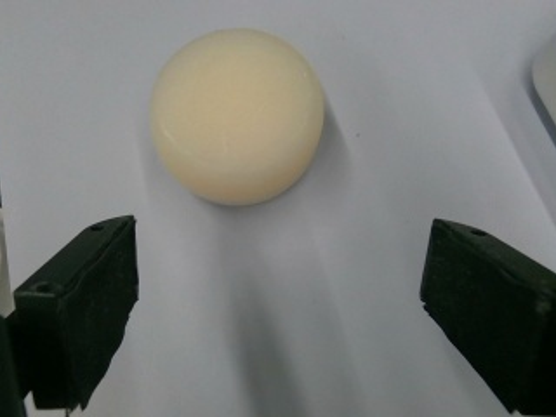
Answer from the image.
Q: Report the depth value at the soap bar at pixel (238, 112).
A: 12.8 cm
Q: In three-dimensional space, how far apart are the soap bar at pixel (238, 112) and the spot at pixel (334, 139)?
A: 5.5 cm
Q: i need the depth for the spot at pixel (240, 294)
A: 14.8 cm
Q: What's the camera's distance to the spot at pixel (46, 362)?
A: 6.1 cm
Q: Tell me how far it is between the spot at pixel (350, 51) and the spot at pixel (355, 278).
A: 10.6 cm
